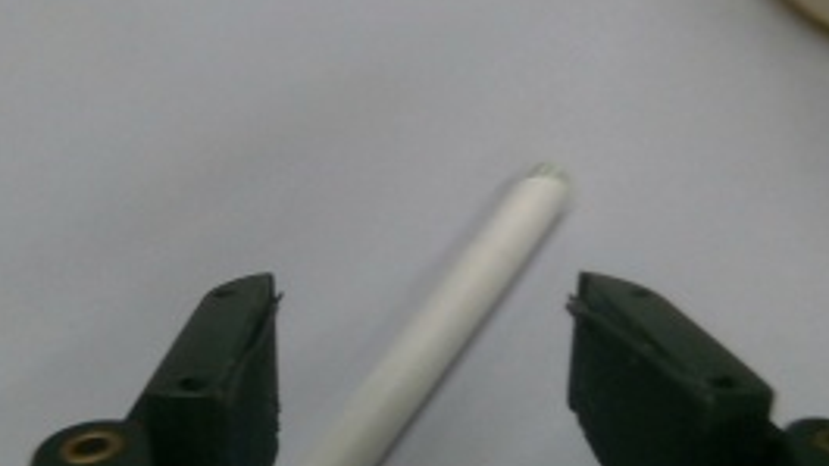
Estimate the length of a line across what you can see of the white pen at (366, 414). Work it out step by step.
Actual size ≈ 1.3 cm
Edge pixels: (349, 401), (399, 438)
Apparent size = √((399 - 349)² + (438 - 401)²) = 62 px
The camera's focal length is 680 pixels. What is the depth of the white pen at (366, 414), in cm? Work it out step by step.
Distance from the camera = focal length × actual size / apparent size = 680 × 1.3 / 62 = 14.3 cm
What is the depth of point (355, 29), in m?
0.207
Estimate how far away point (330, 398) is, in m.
0.156
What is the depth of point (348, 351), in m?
0.161
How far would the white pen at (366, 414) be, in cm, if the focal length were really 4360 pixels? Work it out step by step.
Distance from the camera = focal length × actual size / apparent size = 4360 × 1.3 / 62 = 91.4 cm
